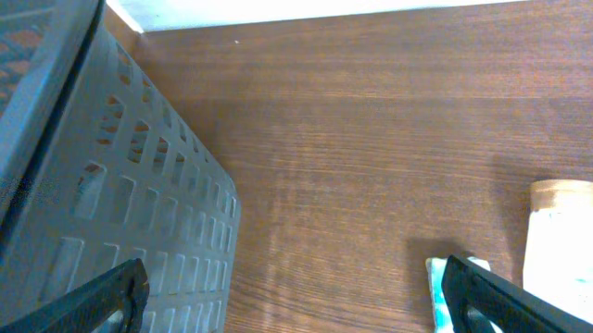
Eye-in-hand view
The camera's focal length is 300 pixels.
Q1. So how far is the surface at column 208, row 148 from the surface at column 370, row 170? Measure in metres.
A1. ~0.227 m

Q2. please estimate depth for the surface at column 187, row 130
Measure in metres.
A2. I'd say 0.241 m.

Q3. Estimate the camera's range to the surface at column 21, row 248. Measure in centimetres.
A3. Depth: 10.6 cm.

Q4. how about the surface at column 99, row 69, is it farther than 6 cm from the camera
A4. yes

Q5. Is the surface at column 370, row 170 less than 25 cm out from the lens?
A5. no

